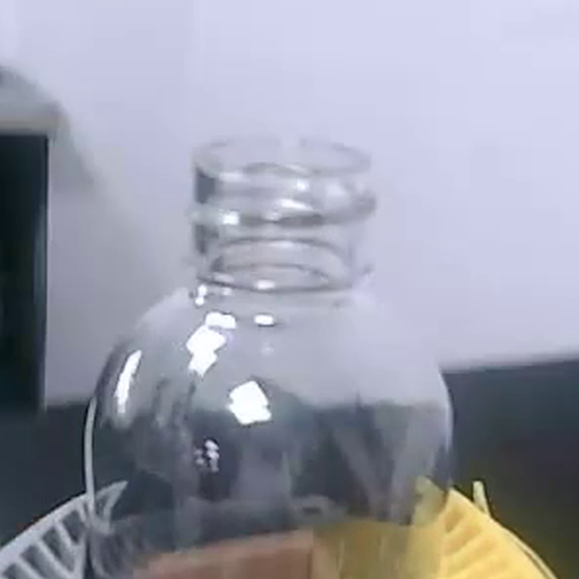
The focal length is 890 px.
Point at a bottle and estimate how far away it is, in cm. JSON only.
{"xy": [270, 423], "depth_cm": 9.6}
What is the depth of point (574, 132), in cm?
94.3
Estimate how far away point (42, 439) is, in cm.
50.4
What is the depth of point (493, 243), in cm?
105.5
